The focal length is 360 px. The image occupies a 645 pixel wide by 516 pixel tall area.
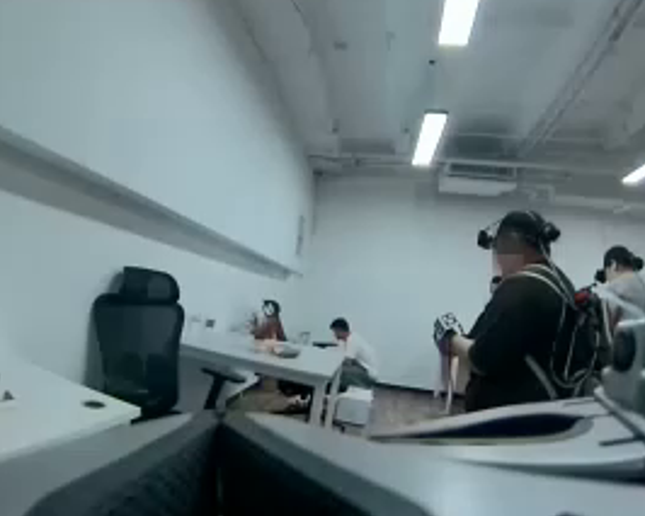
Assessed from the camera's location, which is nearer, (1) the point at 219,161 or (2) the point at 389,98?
(1) the point at 219,161

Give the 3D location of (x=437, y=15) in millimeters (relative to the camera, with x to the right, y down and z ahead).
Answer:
(990, -1863, 2591)

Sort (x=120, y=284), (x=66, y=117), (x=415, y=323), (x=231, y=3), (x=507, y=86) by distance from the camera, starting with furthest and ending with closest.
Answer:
(x=415, y=323)
(x=507, y=86)
(x=231, y=3)
(x=120, y=284)
(x=66, y=117)

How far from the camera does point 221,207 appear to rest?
225.6 cm

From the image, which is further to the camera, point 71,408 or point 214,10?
point 214,10

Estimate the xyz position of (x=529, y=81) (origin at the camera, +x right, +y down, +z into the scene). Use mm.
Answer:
(2125, -1683, 3344)

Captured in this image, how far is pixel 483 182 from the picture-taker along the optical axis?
4776 millimetres

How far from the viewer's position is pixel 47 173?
1.046m

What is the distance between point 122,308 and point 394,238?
435.8 centimetres

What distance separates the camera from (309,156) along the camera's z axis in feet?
15.823

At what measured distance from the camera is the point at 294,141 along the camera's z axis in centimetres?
401.3

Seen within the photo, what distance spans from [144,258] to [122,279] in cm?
19.8

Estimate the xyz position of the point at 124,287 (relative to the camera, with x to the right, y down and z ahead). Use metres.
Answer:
(-0.869, 0.142, 1.464)

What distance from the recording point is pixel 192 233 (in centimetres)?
220.9

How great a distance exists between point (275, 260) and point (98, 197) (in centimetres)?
229.2

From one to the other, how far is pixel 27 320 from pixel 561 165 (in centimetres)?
570.6

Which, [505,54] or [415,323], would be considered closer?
[505,54]

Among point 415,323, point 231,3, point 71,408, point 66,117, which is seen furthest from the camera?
point 415,323

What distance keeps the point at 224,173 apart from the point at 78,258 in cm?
118.0

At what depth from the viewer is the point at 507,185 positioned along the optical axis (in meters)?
4.758

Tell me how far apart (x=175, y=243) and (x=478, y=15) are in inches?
113.07

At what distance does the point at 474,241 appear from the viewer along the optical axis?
209.34 inches

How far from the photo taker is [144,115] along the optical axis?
4.469 ft
